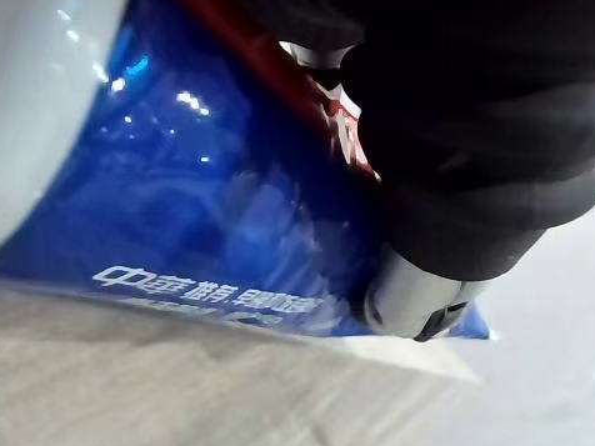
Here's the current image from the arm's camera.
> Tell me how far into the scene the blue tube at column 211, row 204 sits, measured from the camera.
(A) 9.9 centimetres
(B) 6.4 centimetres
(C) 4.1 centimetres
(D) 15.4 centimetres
(B)
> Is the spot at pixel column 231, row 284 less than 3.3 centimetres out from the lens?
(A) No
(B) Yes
(A)
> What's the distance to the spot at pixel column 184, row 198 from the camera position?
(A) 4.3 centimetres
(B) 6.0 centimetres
(B)
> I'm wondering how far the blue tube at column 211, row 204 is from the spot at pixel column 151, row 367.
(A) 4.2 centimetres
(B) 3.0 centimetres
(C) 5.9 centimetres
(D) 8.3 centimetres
(C)
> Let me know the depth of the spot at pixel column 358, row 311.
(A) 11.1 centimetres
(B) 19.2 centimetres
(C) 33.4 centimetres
(A)
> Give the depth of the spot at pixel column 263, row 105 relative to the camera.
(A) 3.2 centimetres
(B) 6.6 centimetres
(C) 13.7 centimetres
(B)
